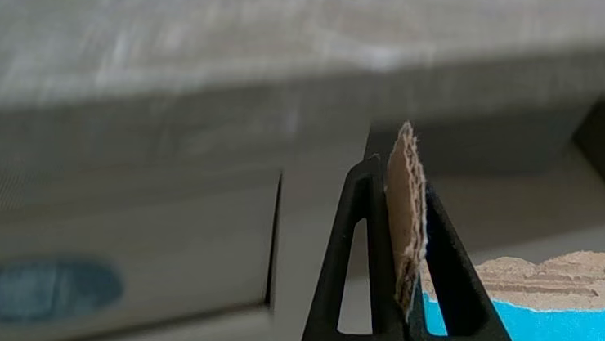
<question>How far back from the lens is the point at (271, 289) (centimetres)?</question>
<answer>43.2 cm.</answer>
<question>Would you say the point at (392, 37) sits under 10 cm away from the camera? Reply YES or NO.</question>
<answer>NO.</answer>
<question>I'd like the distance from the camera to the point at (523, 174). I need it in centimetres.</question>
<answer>74.6 cm.</answer>
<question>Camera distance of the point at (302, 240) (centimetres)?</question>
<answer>37.2 cm.</answer>
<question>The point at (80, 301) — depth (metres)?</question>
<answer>0.380 m.</answer>
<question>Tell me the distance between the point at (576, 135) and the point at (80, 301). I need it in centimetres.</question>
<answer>72.7 cm.</answer>
